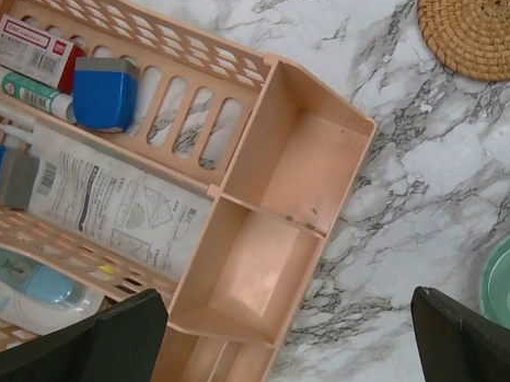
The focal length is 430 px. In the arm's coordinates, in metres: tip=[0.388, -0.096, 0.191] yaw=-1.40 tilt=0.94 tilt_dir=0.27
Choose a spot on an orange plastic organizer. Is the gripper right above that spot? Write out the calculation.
Orange plastic organizer: at (278, 178)
Going straight down, the gripper lands at: (328, 282)
Error right in the image ≈ -0.036 m
Error up in the image ≈ 0.078 m
Image right, in the arm's axes = (cos(yaw), sin(yaw)) = (cos(-1.40), sin(-1.40)) = (0.170, -0.985)
Image up, in the arm's axes = (-sin(yaw), cos(yaw)) = (0.985, 0.170)
Move = error right · image right + error up · image up = -0.036 · (0.170, -0.985) + 0.078 · (0.985, 0.170) = (0.071, 0.049) m
New position = tip + move = (0.388, -0.096) + (0.071, 0.049) = (0.459, -0.047) m
Distance to move = √(0.071² + 0.049²) = 0.086 m
Lined up (within 0.02 m)? 0.086 ≥ 0.02, so no
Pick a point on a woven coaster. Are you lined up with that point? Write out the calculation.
Woven coaster: at (493, 27)
Going straight down, the gripper lands at: (328, 282)
Error right in the image ≈ 0.121 m
Error up in the image ≈ 0.180 m
Image right, in the arm's axes = (cos(yaw), sin(yaw)) = (cos(-1.40), sin(-1.40)) = (0.170, -0.985)
Image up, in the arm's axes = (-sin(yaw), cos(yaw)) = (0.985, 0.170)
Move = error right · image right + error up · image up = 0.121 · (0.170, -0.985) + 0.180 · (0.985, 0.170) = (0.198, -0.089) m
New position = tip + move = (0.388, -0.096) + (0.198, -0.089) = (0.586, -0.185) m
Distance to move = √(0.198² + (-0.089)²) = 0.217 m
Lined up (within 0.02 m)? 0.217 ≥ 0.02, so no
